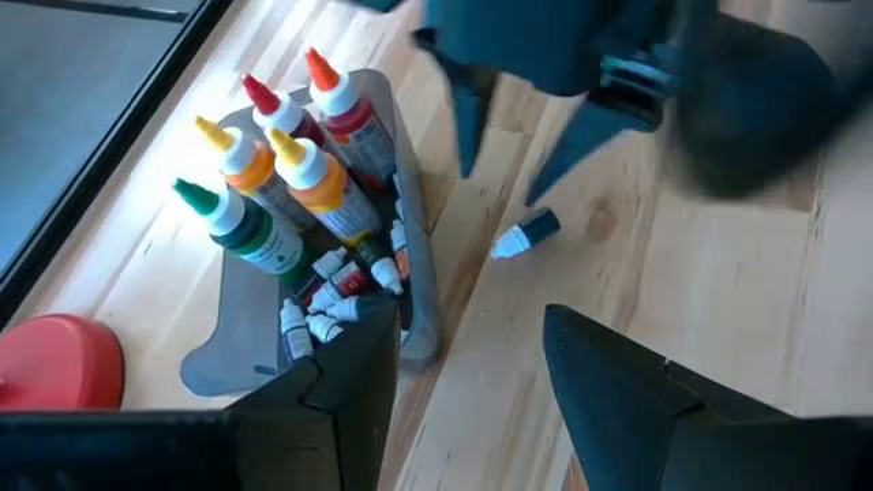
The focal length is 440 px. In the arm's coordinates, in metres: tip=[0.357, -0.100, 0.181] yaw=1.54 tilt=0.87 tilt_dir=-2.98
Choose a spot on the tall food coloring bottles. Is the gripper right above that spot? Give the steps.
Tall food coloring bottles: at (295, 172)
Spot straight below the gripper: (521, 420)
Gap right in the picture ≈ -0.111 m
Gap up in the picture ≈ 0.122 m
Picture right, in the arm's axes = (cos(yaw), sin(yaw)) = (cos(1.54), sin(1.54)) = (0.031, 1.000)
Picture up, in the arm's axes = (-sin(yaw), cos(yaw)) = (-1.000, 0.031)
Move = gap right × picture right + gap up × picture up = -0.111 × (0.031, 1.000) + 0.122 × (-1.000, 0.031) = (-0.125, -0.107) m
Goal = tip + move = (0.357, -0.100) + (-0.125, -0.107) = (0.232, -0.207) m
Length of the move = √((-0.125)² + (-0.107)²) = 0.165 m
Lined up (within 0.02 m)? 0.165 ≥ 0.02, so no
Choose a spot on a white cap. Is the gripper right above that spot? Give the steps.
White cap: at (519, 236)
Spot straight below the gripper: (521, 420)
Gap right in the picture ≈ 0.009 m
Gap up in the picture ≈ 0.109 m
Picture right, in the arm's axes = (cos(yaw), sin(yaw)) = (cos(1.54), sin(1.54)) = (0.031, 1.000)
Picture up, in the arm's axes = (-sin(yaw), cos(yaw)) = (-1.000, 0.031)
Move = gap right × picture right + gap up × picture up = 0.009 × (0.031, 1.000) + 0.109 × (-1.000, 0.031) = (-0.109, 0.012) m
Goal = tip + move = (0.357, -0.100) + (-0.109, 0.012) = (0.248, -0.088) m
Length of the move = √((-0.109)² + 0.012²) = 0.110 m
Lined up (within 0.02 m)? 0.110 ≥ 0.02, so no
